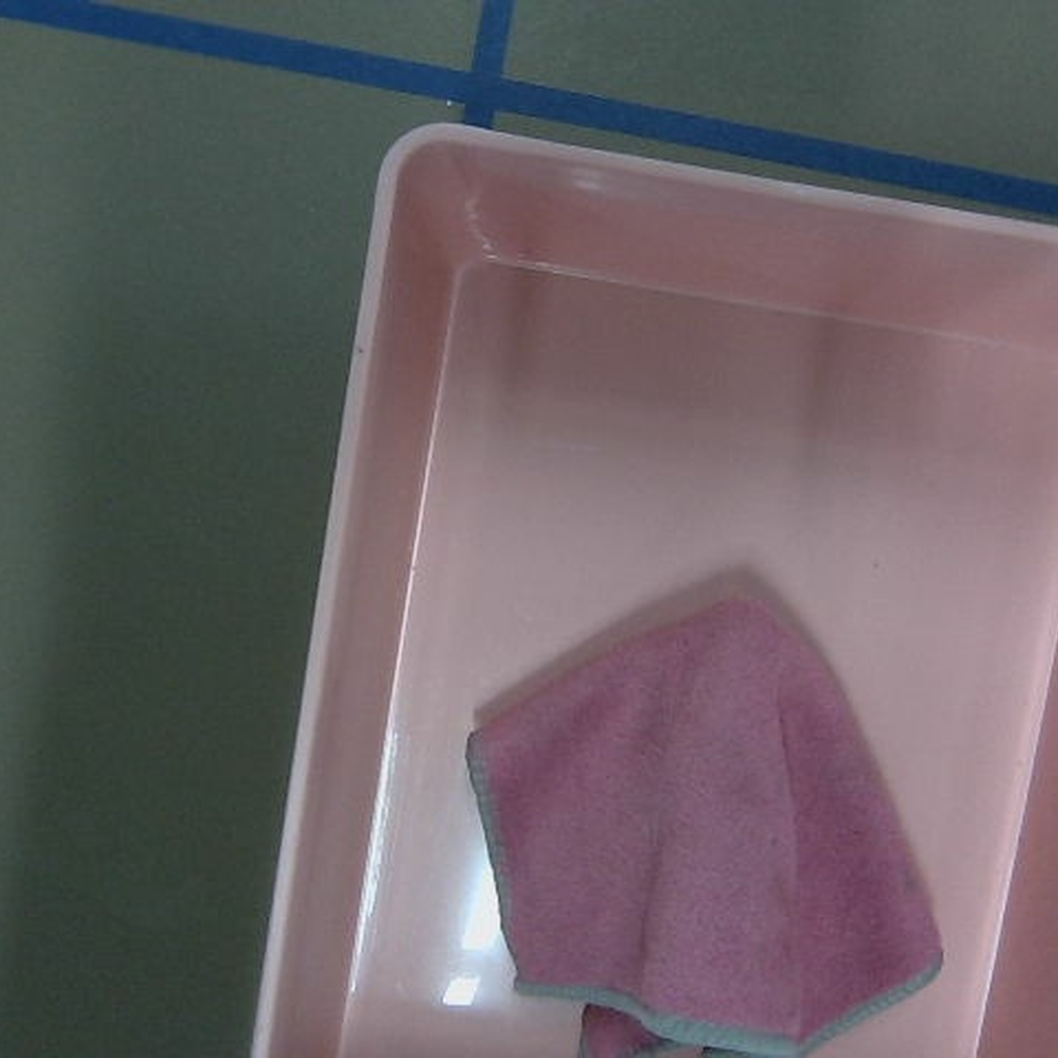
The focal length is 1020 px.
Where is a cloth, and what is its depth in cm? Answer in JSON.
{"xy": [708, 838], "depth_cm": 32.1}
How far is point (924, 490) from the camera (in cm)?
34.4
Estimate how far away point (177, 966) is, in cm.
35.2
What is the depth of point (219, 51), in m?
0.332
